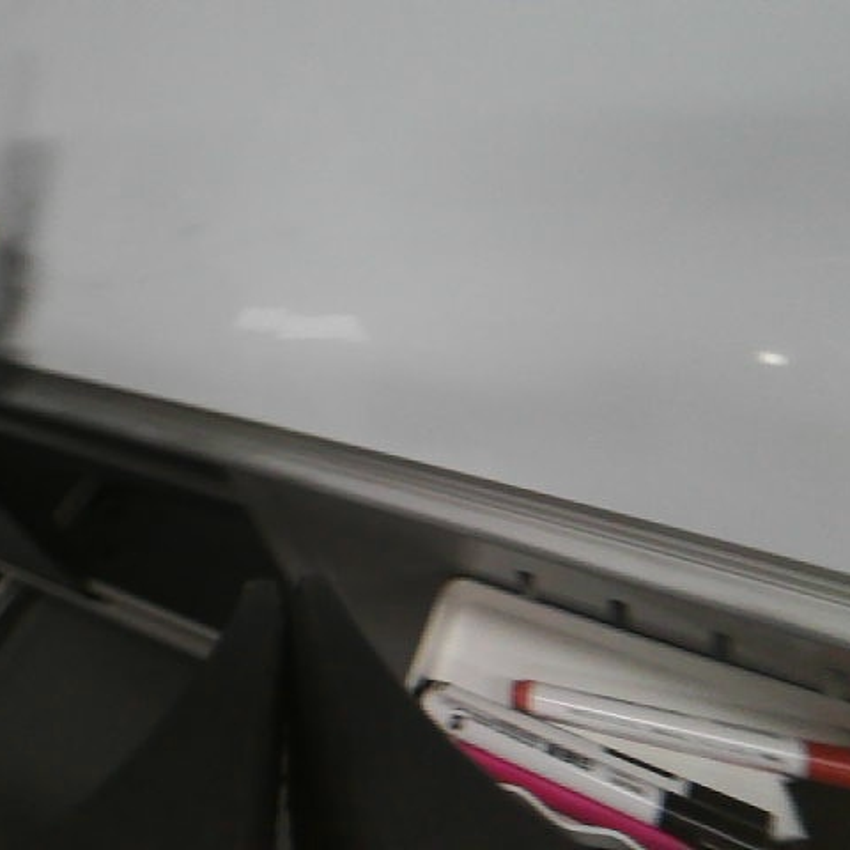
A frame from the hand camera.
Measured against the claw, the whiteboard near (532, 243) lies right.
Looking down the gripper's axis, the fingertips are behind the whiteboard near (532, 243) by 16.5 cm.
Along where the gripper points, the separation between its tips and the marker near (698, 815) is 15.7 cm.
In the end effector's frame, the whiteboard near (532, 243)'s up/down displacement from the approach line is 2.5 cm up.
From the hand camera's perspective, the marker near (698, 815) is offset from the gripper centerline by 19.3 cm down.
